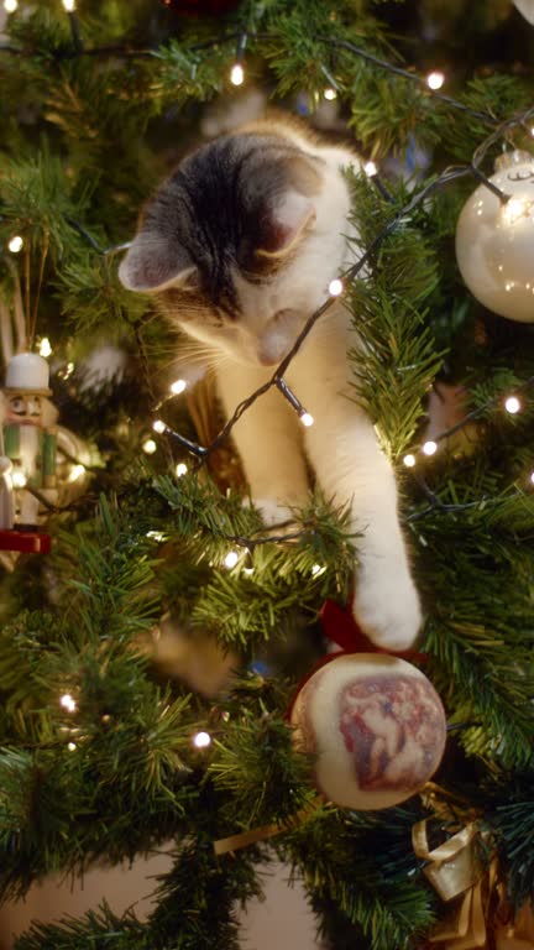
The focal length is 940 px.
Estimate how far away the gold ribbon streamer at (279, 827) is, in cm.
57.4
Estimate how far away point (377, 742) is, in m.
0.521
